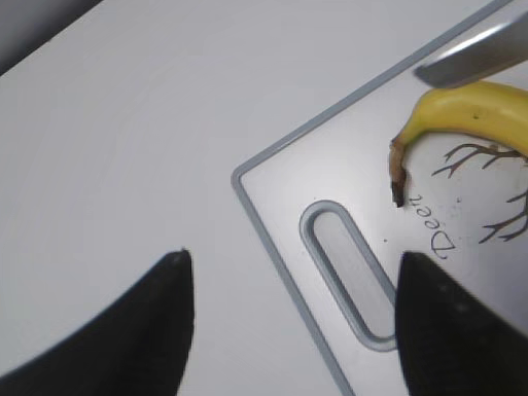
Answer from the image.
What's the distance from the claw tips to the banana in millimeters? The distance from the fingertips to the banana is 239 millimeters.
